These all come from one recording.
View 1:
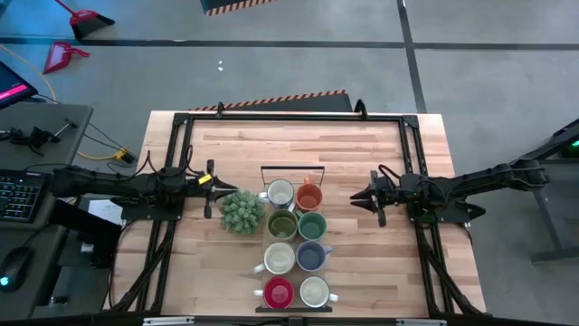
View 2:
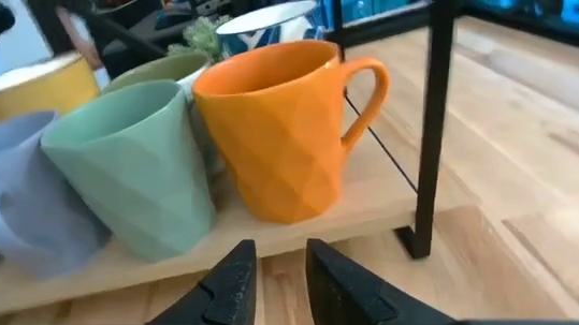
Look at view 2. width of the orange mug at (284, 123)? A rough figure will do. about 11 centimeters
